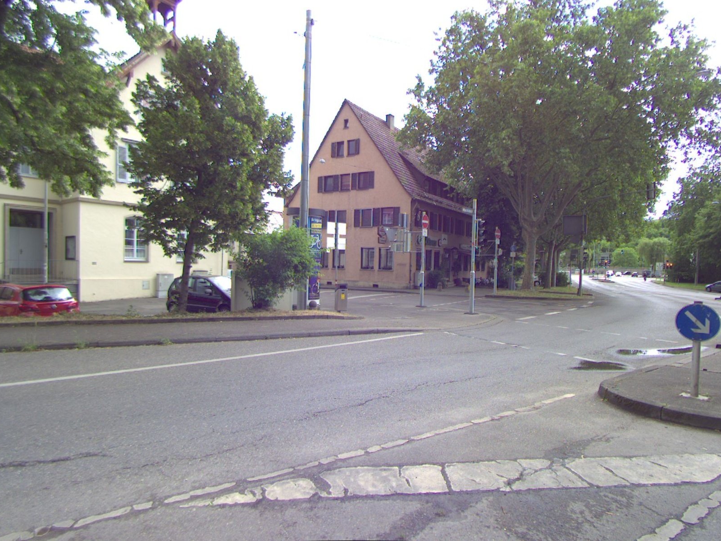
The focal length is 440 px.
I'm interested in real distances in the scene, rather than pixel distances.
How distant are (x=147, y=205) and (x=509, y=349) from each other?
9.31 m

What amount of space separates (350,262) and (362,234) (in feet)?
7.80

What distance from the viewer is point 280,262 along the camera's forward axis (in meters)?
13.4

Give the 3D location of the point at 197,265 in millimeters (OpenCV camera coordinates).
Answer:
(-9203, -281, 25037)

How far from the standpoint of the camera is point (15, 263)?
70.2ft

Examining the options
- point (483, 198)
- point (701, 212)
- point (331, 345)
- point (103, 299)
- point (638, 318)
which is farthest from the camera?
point (701, 212)

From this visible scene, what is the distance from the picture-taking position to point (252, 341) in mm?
8614

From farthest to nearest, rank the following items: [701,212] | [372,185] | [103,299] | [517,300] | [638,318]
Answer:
[701,212], [372,185], [517,300], [103,299], [638,318]

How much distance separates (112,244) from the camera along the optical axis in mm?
21525

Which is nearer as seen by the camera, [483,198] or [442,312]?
[442,312]

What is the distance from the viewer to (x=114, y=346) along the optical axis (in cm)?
769

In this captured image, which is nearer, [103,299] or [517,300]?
[103,299]

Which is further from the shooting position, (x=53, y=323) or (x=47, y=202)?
(x=47, y=202)

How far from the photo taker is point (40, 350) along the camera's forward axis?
23.4ft

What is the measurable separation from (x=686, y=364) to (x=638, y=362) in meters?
0.68

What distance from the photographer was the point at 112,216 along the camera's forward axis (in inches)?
847

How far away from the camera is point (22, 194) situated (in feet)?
68.1

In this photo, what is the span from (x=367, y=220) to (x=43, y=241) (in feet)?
69.5

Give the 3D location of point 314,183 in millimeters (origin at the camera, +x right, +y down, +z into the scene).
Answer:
(-3876, -7053, 37315)

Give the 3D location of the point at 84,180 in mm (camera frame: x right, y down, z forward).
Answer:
(-8579, -2682, 13795)

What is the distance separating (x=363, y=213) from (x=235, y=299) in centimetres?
2221

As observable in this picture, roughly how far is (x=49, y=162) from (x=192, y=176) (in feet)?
12.5

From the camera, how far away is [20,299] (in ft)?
39.6
